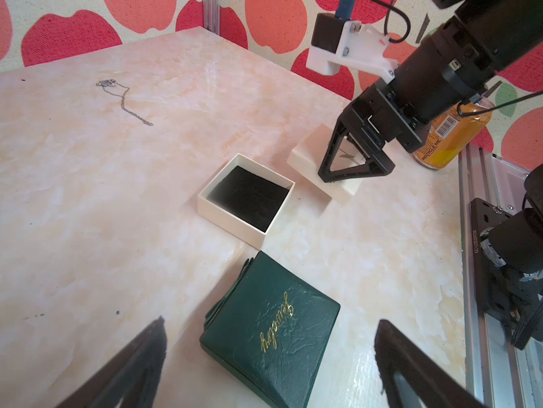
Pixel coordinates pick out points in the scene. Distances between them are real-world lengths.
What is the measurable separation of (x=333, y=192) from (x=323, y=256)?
7.2 cm

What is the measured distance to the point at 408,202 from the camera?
13.98 inches

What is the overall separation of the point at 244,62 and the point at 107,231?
1.548 ft

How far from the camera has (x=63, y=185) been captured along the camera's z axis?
256 mm

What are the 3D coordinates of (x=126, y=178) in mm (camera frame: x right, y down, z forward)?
(-177, -29, 278)

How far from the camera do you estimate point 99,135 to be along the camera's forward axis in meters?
0.310

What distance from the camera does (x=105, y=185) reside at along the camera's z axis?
26.7cm

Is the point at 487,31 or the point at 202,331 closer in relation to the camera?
the point at 487,31

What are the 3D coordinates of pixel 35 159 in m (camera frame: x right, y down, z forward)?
(-0.279, -0.049, 0.268)

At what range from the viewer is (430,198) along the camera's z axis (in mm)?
372

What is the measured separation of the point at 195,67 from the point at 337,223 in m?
0.423

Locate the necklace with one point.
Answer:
(123, 100)

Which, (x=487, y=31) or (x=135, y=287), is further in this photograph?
(x=135, y=287)

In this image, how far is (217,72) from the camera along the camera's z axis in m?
0.481

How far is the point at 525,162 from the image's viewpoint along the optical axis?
49.1 centimetres

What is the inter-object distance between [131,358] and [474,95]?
254 mm

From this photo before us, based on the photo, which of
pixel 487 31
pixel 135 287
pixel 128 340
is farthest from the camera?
pixel 135 287

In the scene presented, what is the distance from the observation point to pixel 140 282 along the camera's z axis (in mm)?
214
